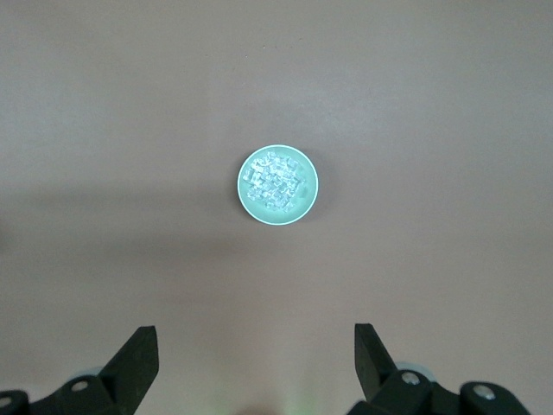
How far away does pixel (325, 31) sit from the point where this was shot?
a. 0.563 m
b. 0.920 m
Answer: a. 0.563 m
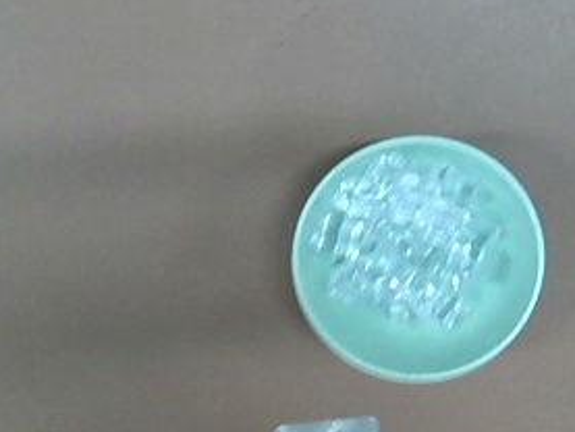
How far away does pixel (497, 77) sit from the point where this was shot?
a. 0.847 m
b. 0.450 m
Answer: b. 0.450 m
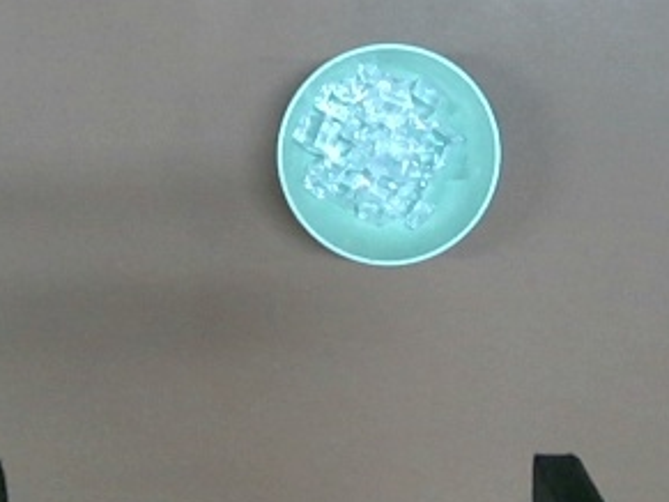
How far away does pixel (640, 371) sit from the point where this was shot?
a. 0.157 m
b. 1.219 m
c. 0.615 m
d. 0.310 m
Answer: c. 0.615 m
